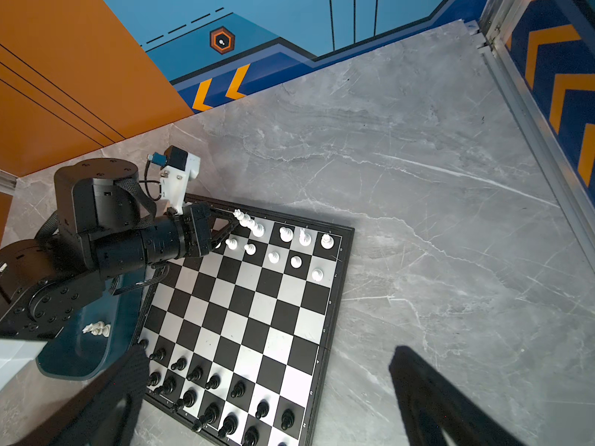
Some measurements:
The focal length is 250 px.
- Report the distance the board at column 243, row 314 lies ahead of the fingertips along the gripper's heading. Reply in plain English.
- The forward distance from the fingertips along the tool axis to the board at column 243, row 314 is 0.213 metres.
- Could you work out how far sideways the hand has to go to line up with the glossy black pawn at column 238, row 391? Reply in plain English.
- The side-to-side move that centers the gripper on the glossy black pawn at column 238, row 391 is 0.038 metres left.
- Give me the depth of the glossy black pawn at column 238, row 391. Reply in plain English.
- From where the picture was taken, the glossy black pawn at column 238, row 391 is about 0.338 metres away.
- Looking down the gripper's axis, how far ahead of the tips is the black plastic chessmen at column 228, row 429? Reply in plain English.
- Along the gripper's pointing direction, the black plastic chessmen at column 228, row 429 lies ahead of the fingertips by 0.112 metres.
- gripper has to go right for the black plastic chessmen at column 228, row 429? Reply YES or NO.
- NO
- how far left or right do the fingers have to go to be in line with the board at column 243, row 314
Reply in plain English.
- The arm's lateral step to align the jaws with the board at column 243, row 314 is 0.034 metres left.
